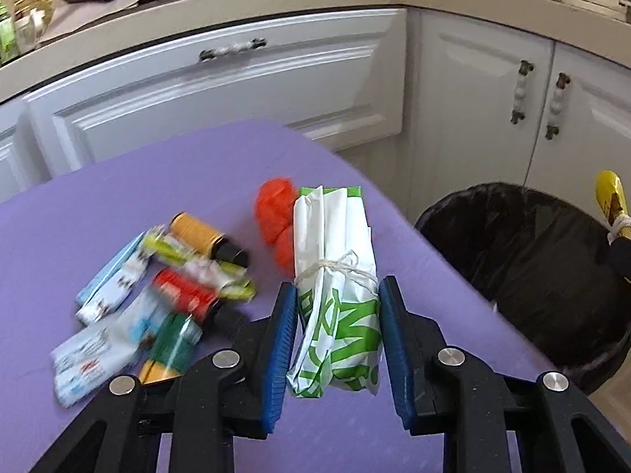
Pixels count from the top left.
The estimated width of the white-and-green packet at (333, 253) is 2.6 centimetres.
